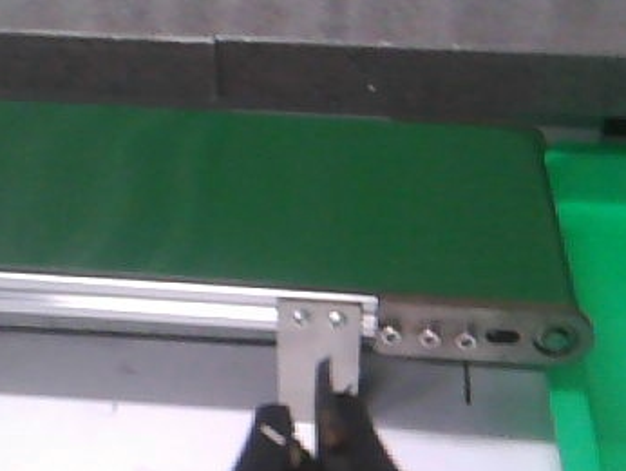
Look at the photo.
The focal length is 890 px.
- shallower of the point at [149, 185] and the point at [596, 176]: point at [149, 185]
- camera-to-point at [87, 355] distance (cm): 41.8
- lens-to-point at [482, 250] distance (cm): 37.0
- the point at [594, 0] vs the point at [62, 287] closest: point at [62, 287]
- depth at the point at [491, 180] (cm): 41.7
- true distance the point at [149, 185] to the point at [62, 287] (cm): 7.5
